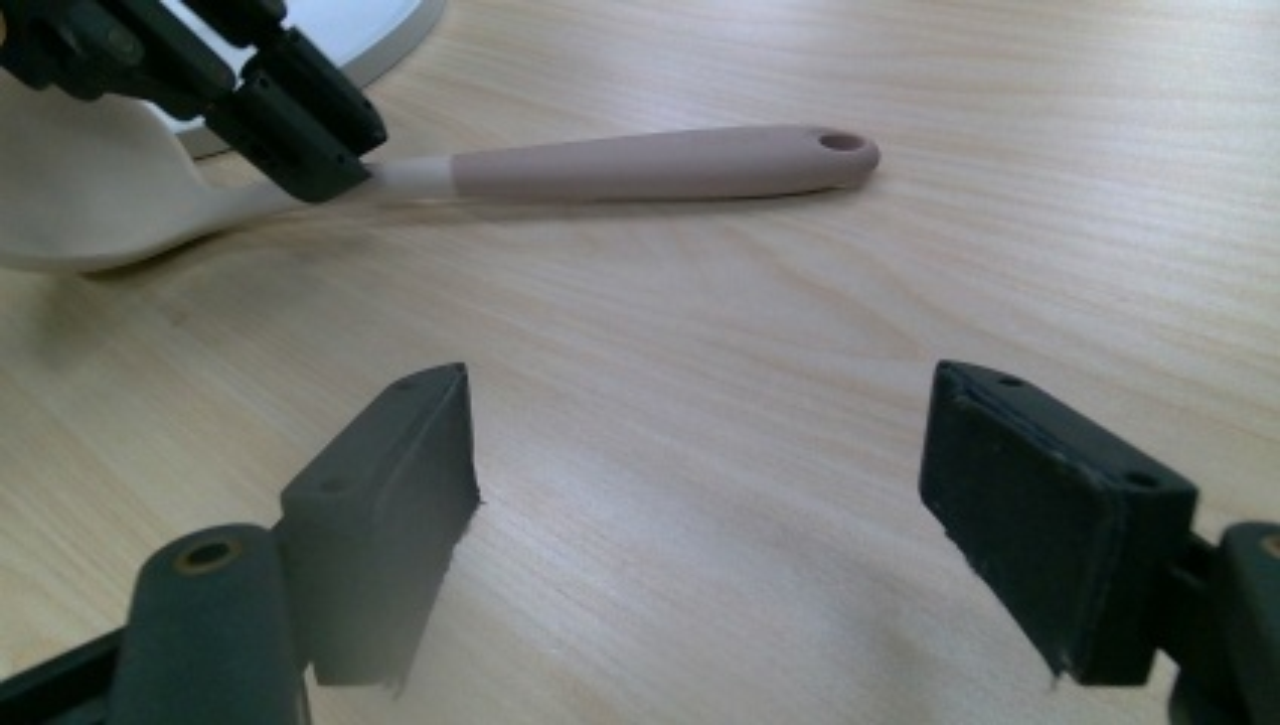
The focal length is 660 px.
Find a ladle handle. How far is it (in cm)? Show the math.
Position in the image: (741, 161)
Edge pixels: (454, 163), (876, 163)
Size in pixels = 876 - 454 = 422 px
Actual size ≈ 13.1 cm
Depth = focal length * actual size / size in pixels = 660 * 13.1 / 422 = 20.5 cm
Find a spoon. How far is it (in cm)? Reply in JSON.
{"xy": [110, 197], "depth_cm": 21.3}
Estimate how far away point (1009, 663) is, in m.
0.117
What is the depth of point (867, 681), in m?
0.119
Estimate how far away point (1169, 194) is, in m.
0.174
